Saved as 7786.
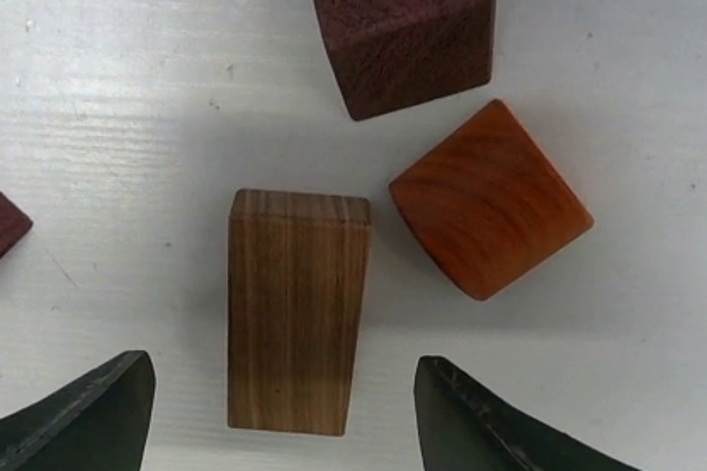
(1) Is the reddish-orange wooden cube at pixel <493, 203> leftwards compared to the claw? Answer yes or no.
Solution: no
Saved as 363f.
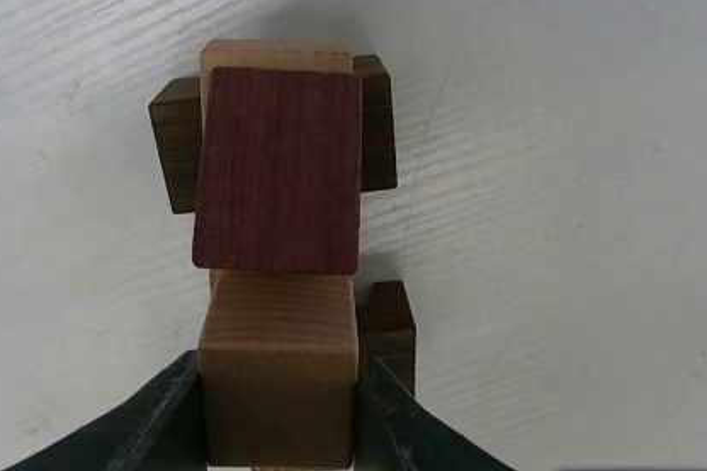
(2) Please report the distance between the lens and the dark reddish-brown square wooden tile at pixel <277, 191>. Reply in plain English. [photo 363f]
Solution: 122 millimetres from the camera.
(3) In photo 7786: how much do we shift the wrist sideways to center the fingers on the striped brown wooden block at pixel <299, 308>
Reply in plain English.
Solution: 4 millimetres right, more or less.
